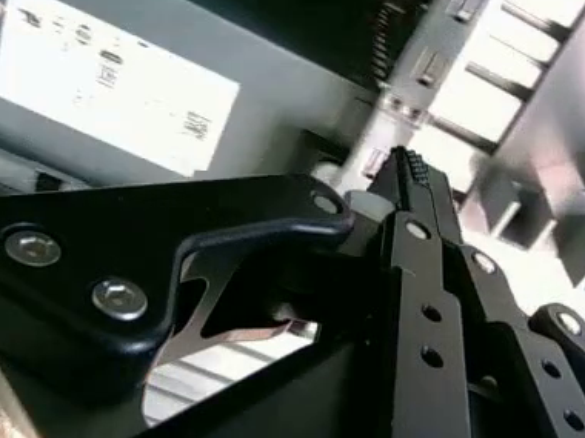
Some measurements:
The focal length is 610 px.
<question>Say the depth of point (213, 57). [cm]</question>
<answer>21.0 cm.</answer>
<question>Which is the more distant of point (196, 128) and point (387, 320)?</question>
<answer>Point (196, 128).</answer>
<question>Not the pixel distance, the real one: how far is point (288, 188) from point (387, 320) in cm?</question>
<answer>3.8 cm.</answer>
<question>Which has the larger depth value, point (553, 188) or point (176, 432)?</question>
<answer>Point (553, 188).</answer>
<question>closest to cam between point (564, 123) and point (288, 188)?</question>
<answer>Point (288, 188).</answer>
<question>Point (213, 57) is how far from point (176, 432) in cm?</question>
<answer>16.3 cm.</answer>
